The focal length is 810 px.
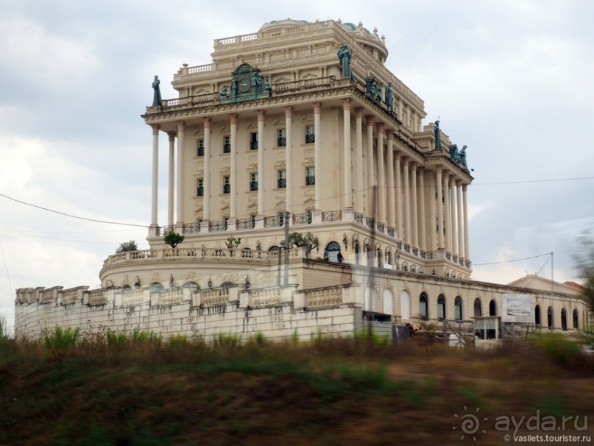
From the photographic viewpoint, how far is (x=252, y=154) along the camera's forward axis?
67.4m

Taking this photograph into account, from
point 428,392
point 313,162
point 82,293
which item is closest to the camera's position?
point 428,392

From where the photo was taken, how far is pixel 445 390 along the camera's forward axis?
37.3ft

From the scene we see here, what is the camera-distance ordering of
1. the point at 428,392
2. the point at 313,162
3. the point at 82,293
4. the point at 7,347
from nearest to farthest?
the point at 428,392, the point at 7,347, the point at 82,293, the point at 313,162

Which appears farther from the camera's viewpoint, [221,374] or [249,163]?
[249,163]

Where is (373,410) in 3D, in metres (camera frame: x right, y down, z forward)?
(1.07, 2.62, 11.35)

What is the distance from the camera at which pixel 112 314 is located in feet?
111

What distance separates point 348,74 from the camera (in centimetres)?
6350

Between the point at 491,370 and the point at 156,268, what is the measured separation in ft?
118

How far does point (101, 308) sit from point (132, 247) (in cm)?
2748

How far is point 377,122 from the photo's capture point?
68875 millimetres

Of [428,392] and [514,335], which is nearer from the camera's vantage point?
[428,392]

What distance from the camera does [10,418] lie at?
17.3 m

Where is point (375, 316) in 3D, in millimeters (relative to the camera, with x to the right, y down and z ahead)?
(2669, 3155, 27547)

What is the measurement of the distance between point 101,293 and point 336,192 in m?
30.6

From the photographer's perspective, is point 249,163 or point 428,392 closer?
point 428,392

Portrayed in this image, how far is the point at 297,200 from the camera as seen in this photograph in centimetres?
6431

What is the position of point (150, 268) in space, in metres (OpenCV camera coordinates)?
(-8.41, 2.60, 46.66)

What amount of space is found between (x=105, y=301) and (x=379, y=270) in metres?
13.3

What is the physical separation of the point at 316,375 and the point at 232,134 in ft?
180

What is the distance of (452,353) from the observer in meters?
14.3

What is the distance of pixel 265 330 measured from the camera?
25688mm

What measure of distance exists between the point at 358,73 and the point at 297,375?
2357 inches
